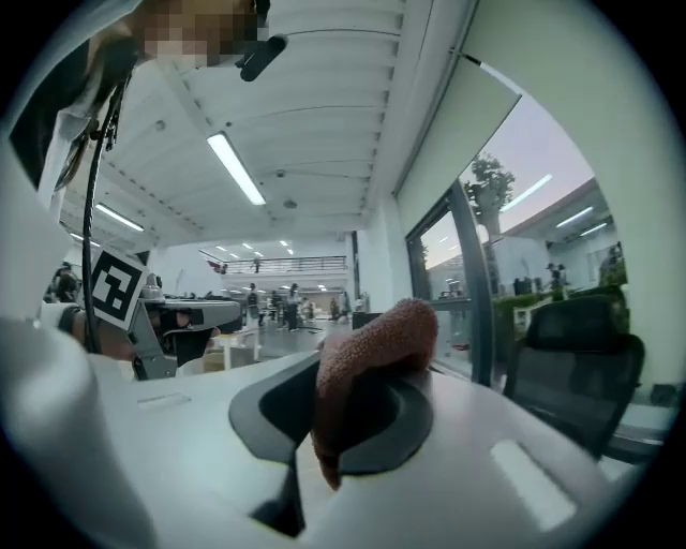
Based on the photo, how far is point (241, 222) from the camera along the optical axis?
10.241 ft

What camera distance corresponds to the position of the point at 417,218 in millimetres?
1591

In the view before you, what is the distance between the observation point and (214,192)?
210.6cm

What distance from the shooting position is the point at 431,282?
5.128 ft

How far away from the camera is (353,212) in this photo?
123.23 inches

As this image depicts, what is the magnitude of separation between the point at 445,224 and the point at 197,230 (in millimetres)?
4679

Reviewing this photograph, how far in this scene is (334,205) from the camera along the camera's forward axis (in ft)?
9.343

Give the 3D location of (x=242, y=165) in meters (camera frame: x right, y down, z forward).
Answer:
(-1.024, -1.135, 1.408)

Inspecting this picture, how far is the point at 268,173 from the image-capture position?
1946 mm

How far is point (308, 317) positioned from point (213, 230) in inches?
129.29

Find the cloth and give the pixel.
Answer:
(369, 353)

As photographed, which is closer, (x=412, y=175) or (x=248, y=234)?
(x=412, y=175)

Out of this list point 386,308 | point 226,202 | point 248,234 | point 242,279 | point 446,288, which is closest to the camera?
point 446,288

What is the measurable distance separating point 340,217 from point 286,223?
1108mm

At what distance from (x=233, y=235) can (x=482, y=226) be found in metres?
4.008

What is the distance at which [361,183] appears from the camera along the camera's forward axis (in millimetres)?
2330

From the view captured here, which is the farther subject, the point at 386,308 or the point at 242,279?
the point at 242,279

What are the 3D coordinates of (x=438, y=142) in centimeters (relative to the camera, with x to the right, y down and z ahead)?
(83.3, -107.6, 100.6)
